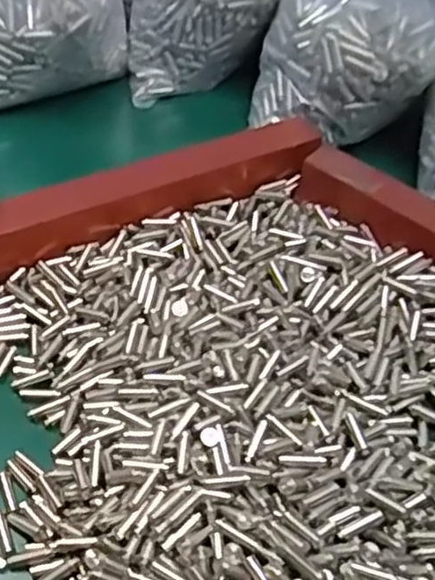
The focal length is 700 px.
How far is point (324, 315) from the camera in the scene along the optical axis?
0.40 metres

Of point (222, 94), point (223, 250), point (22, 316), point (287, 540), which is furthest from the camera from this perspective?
point (222, 94)

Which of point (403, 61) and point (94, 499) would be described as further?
point (403, 61)

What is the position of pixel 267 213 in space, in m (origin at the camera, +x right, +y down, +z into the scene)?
(0.030, -0.049, 0.461)

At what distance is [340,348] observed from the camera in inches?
15.21

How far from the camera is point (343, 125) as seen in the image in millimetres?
501

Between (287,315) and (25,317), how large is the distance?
0.477 ft

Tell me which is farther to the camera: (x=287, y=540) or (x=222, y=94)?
(x=222, y=94)

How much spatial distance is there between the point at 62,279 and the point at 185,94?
22.3 centimetres

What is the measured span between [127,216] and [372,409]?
0.587 ft

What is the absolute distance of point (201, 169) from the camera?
438mm

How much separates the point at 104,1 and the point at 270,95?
0.434 feet

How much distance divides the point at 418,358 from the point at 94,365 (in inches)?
6.89

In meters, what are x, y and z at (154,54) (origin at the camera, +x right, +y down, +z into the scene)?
(-0.050, -0.177, 0.536)

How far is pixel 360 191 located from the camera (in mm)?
447

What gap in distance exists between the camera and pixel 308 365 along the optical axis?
36.8 cm

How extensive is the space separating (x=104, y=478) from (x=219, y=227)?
0.19m

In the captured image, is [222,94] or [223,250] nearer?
[223,250]

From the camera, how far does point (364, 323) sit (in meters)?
0.40

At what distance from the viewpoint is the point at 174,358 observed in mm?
353

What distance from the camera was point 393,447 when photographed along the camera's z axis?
0.35 metres

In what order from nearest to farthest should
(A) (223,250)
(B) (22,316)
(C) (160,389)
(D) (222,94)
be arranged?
1. (C) (160,389)
2. (B) (22,316)
3. (A) (223,250)
4. (D) (222,94)

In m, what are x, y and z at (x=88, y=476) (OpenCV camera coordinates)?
(-0.059, 0.085, 0.310)
